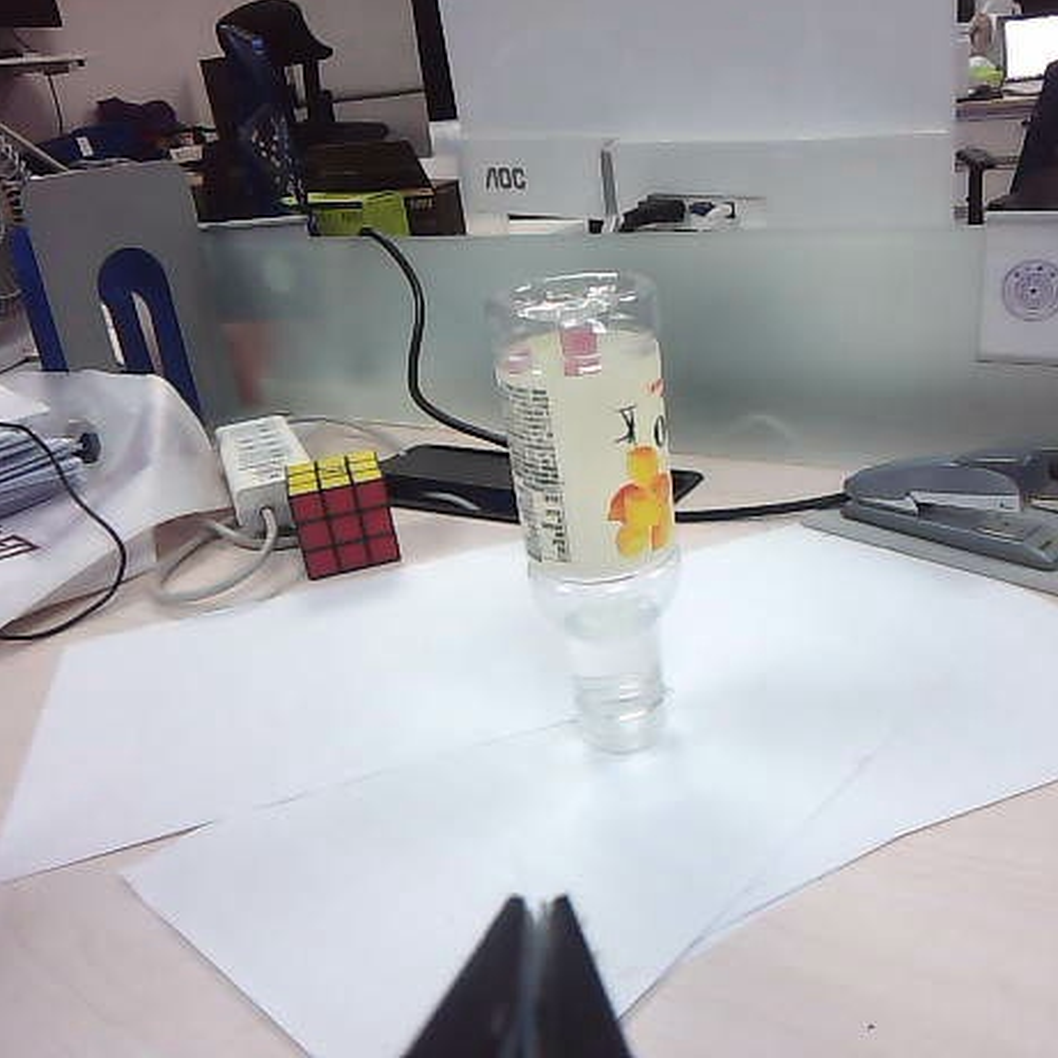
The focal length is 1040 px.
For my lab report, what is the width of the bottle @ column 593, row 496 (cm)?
6.2cm

